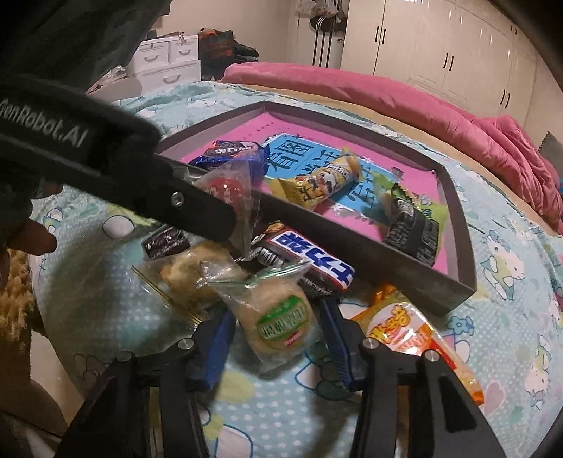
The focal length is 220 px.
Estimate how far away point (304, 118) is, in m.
0.292
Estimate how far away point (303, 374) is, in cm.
9.9
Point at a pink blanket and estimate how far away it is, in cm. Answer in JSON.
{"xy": [431, 112], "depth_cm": 42.4}
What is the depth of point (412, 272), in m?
0.114
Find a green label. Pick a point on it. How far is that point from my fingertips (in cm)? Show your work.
Where the fingertips would meet: at (281, 306), depth ≈ 12.9 cm
Green label: at (286, 317), depth ≈ 9.3 cm
Ahead = object depth − fingertip depth = 9.3 − 12.9 = -3.6 cm
Right of the fingertips ≈ 0.2 cm
Down from the fingertips ≈ -0.5 cm
Distance = √(ahead² + right² + down²) = √((-3.6)² + 0.2² + (-0.5)²) = 3.6 cm
